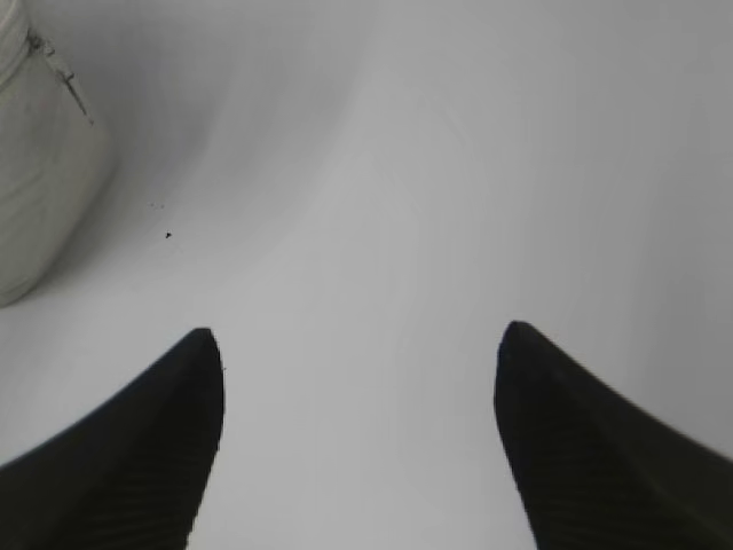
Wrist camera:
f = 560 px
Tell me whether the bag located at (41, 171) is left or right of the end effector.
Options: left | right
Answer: left
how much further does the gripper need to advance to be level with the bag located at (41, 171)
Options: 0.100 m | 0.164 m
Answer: 0.164 m
